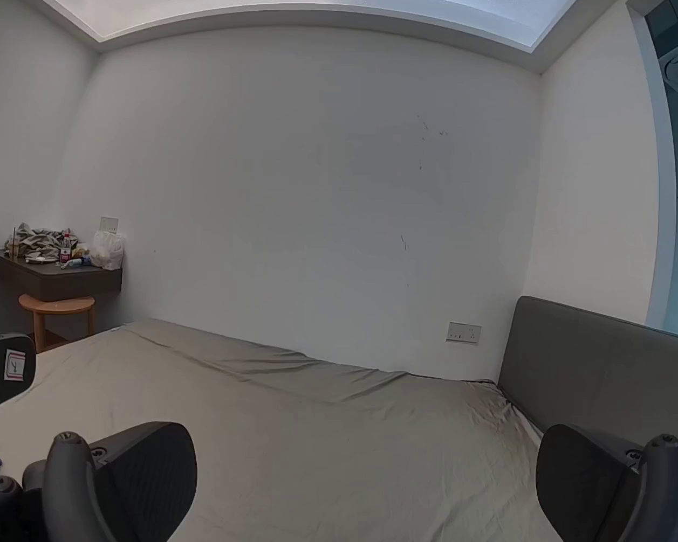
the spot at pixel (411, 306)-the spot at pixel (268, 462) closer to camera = spot at pixel (268, 462)
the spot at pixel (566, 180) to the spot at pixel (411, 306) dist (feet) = 3
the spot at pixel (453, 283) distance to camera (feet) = 5
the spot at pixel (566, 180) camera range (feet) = 4
